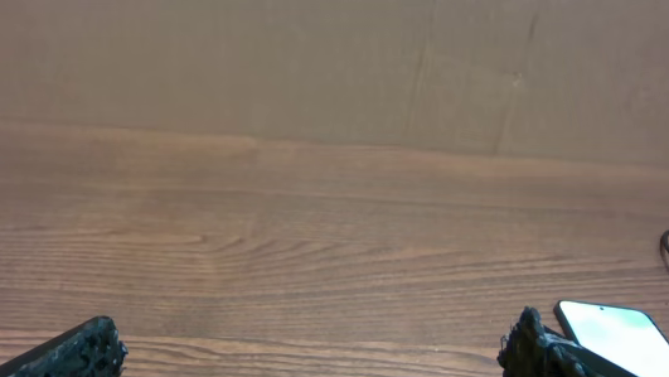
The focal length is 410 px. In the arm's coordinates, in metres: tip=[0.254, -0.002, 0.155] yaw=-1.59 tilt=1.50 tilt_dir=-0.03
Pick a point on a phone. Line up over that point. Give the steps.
Phone: pixel (629, 346)
Where the gripper would land: below the image
Error right in the image ≈ 0.254 m
Error up in the image ≈ 0.147 m
Image right, in the arm's axes = (cos(yaw), sin(yaw)) = (cos(-1.59), sin(-1.59)) = (-0.019, -1.000)
Image up, in the arm's axes = (-sin(yaw), cos(yaw)) = (1.000, -0.019)
Move = error right · image right + error up · image up = 0.254 · (-0.019, -1.000) + 0.147 · (1.000, -0.019) = (0.142, -0.257) m
Goal = tip + move = (0.254, -0.002) + (0.142, -0.257) = (0.396, -0.259) m
Length of the move = √(0.142² + (-0.257)²) = 0.294 m
Already lined up (within 0.02 m)? 0.294 ≥ 0.02, so no
